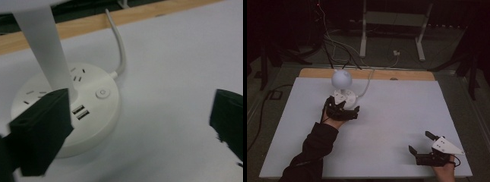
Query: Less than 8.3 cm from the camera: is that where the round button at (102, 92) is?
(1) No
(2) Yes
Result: 1
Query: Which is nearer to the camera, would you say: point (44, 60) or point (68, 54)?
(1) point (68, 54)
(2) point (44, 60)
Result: 2
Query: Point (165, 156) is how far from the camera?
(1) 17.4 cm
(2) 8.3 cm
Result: 1
